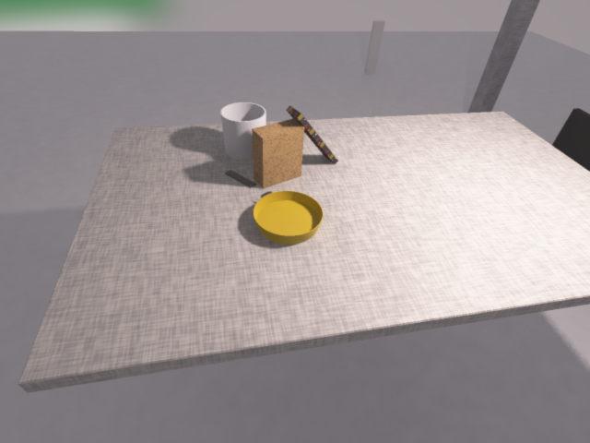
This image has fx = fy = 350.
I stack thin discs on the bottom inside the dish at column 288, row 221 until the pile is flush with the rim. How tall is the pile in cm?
2 cm

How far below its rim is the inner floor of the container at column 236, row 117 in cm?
10 cm

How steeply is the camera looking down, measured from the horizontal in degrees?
42 degrees

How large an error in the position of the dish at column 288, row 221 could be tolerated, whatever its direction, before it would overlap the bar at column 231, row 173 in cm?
7 cm

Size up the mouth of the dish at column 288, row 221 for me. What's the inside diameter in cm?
13 cm

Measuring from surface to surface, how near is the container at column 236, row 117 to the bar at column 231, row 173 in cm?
5 cm

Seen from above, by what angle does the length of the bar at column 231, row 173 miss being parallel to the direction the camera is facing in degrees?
54 degrees

